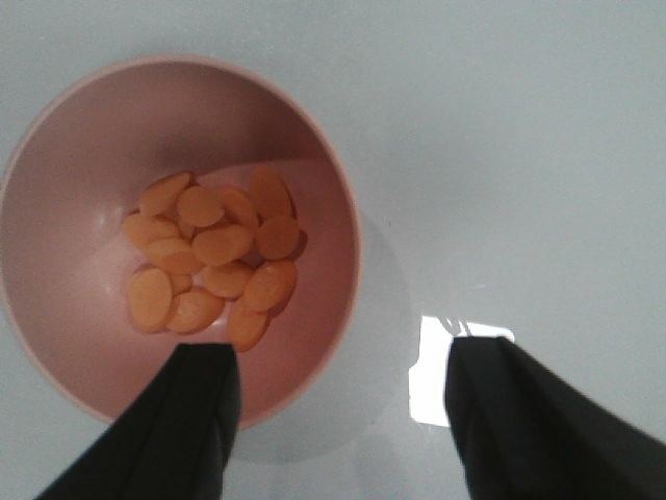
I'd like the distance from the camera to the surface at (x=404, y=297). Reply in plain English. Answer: The depth is 23.8 centimetres.
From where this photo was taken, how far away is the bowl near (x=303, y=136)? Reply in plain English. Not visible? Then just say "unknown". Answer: Maybe 19.5 centimetres.
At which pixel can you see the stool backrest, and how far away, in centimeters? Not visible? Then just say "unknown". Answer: unknown
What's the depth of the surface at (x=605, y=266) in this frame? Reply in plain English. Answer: Maybe 22.9 centimetres.
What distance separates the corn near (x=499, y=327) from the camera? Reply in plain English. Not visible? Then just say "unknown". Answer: unknown
